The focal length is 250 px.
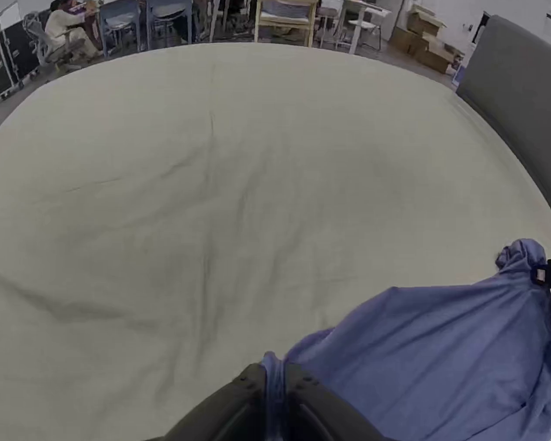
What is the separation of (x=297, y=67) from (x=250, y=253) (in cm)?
64.7

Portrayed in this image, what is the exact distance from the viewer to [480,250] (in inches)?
12.65

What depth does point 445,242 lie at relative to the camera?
318 millimetres

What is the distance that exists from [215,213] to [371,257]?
198 mm

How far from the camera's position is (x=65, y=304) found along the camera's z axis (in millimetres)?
206

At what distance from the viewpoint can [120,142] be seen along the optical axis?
1.256ft

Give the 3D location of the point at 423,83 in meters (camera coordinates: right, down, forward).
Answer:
(0.609, -0.602, 0.835)

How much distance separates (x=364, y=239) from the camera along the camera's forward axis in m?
0.301

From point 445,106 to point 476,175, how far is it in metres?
0.429

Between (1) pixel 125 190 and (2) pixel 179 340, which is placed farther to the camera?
(1) pixel 125 190

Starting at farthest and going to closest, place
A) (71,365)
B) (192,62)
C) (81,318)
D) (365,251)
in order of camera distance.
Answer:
(192,62) → (365,251) → (81,318) → (71,365)

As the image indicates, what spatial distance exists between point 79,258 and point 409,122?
0.702m

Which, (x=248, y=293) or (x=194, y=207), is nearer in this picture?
(x=248, y=293)

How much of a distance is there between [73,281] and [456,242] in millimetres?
536

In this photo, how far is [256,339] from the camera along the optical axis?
0.215 metres

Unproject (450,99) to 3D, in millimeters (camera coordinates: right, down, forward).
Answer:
(710, -534, 794)

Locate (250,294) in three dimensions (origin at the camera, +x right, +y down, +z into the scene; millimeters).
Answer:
(-26, 74, 243)

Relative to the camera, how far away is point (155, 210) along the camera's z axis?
0.969ft

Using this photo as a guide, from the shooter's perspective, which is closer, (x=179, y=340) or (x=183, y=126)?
(x=179, y=340)

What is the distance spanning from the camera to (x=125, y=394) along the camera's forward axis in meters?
0.164

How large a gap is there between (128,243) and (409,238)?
0.365 m

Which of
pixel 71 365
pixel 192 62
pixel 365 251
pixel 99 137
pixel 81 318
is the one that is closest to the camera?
pixel 71 365

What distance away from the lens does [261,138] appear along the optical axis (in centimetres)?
40.3
